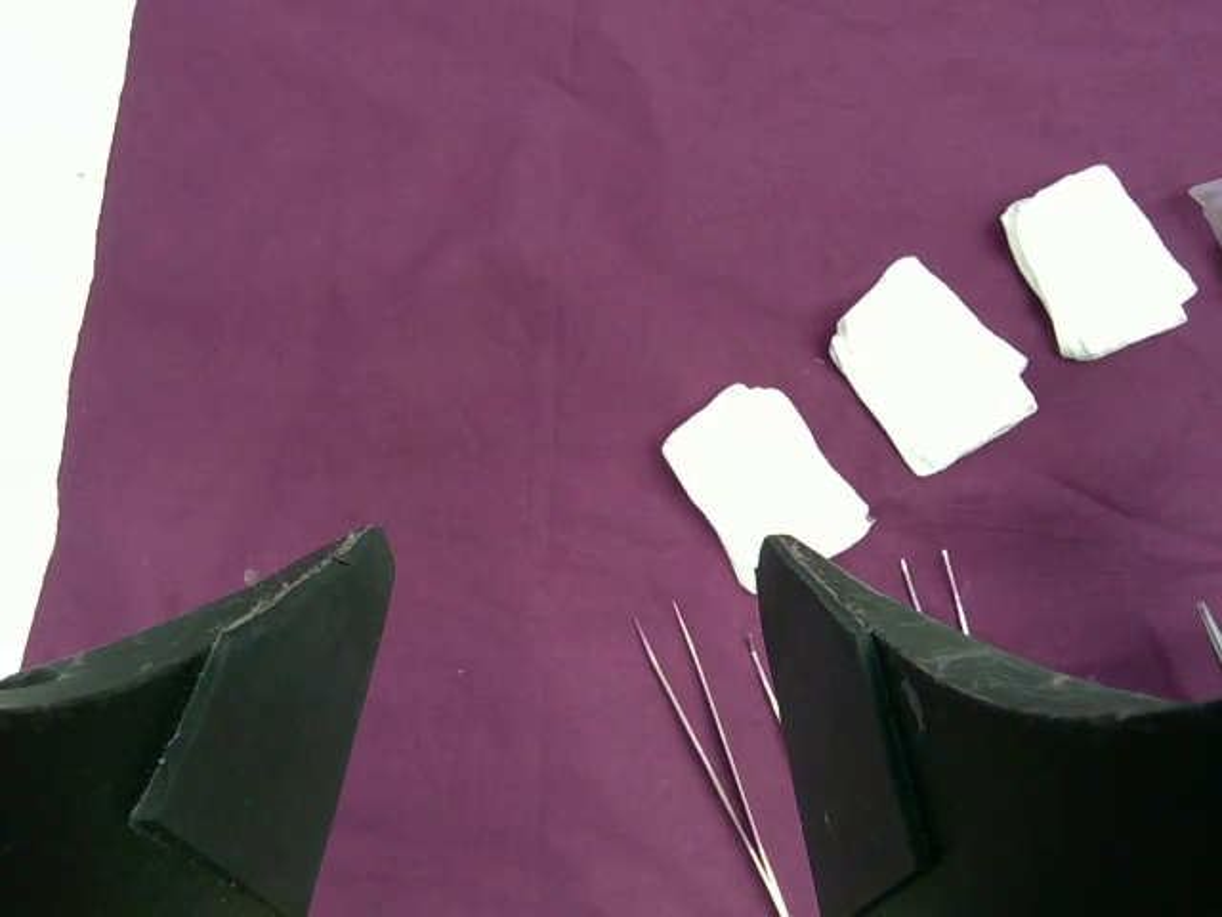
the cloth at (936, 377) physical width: 2.2 inches
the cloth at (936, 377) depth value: 11.3 inches
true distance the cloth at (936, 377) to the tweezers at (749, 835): 7.3 inches
